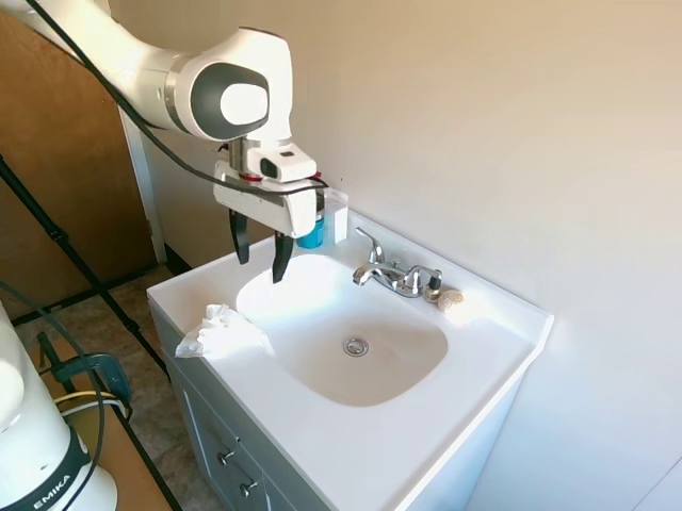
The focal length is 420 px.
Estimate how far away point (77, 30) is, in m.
0.424
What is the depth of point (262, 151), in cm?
55.4
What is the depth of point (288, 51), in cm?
53.9
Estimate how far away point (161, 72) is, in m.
0.475
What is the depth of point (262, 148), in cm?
55.8
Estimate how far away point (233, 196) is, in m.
0.648
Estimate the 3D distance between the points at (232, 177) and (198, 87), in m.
0.202
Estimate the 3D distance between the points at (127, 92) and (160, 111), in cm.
5.0
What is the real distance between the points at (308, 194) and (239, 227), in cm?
16.4
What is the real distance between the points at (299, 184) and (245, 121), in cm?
11.0
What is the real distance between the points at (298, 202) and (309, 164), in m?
0.055
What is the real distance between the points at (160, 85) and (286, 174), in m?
0.172
